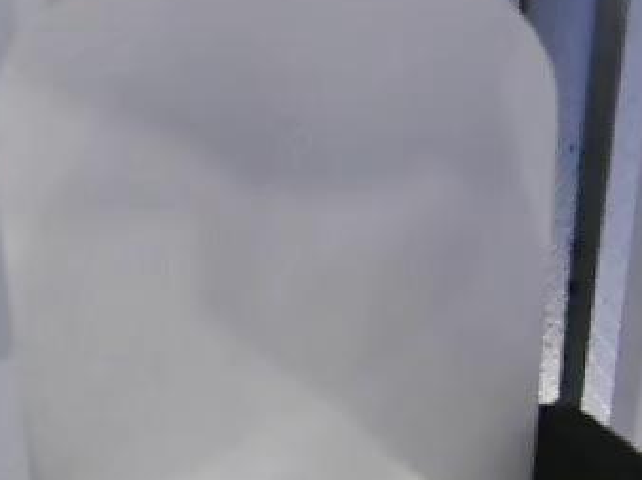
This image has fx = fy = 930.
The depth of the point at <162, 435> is 12.4 centimeters.
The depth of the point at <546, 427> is 11.1 centimeters.
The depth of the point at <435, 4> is 11.3 centimeters.
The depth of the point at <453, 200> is 11.9 centimeters.
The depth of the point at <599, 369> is 16.9 centimeters.
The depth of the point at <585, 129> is 14.8 centimeters.
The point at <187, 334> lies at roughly 12.1 centimeters from the camera.
